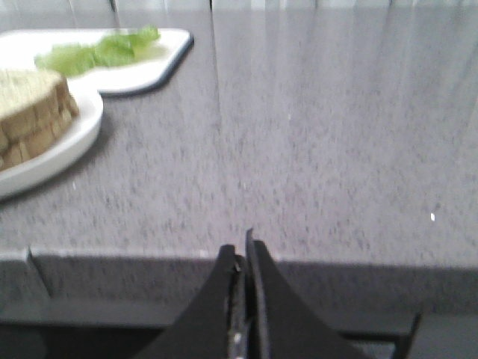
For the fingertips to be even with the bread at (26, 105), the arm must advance 6.4 inches.
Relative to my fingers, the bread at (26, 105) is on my left.
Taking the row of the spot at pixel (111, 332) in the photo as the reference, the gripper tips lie above it.
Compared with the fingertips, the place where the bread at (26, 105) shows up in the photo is higher.
